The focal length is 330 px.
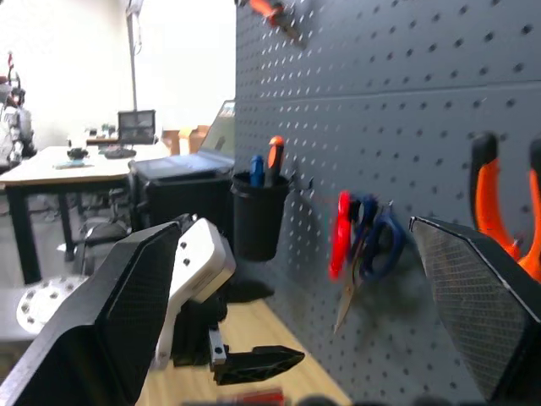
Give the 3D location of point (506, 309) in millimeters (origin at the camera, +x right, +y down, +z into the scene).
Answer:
(47, 21, 64)

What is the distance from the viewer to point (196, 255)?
0.22 meters

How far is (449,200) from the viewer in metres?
0.27

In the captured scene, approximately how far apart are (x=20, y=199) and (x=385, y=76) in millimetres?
1373

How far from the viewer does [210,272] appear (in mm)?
217

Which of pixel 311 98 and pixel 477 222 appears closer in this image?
pixel 477 222

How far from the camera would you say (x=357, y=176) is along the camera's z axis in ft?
1.21

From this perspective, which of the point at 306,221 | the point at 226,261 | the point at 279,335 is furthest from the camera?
the point at 279,335

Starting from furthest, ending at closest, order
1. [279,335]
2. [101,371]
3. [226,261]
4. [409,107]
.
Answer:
[279,335] → [409,107] → [226,261] → [101,371]

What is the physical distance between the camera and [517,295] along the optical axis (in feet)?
0.20

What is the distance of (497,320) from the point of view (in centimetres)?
6.7

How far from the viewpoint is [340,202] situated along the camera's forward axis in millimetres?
357

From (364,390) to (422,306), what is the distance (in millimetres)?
154

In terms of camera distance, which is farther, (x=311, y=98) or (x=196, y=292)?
(x=311, y=98)

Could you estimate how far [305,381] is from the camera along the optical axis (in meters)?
0.45

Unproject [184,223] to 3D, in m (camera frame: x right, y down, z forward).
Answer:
(-0.064, 0.016, 0.263)

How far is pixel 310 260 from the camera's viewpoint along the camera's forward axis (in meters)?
0.48

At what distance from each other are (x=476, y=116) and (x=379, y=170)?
105mm

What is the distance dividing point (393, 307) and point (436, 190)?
0.13m

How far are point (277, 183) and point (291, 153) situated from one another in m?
0.06

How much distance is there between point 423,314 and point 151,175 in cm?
75.9

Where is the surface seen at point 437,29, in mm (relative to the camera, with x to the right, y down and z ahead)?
(139, -141, 268)

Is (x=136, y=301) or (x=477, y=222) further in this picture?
(x=477, y=222)
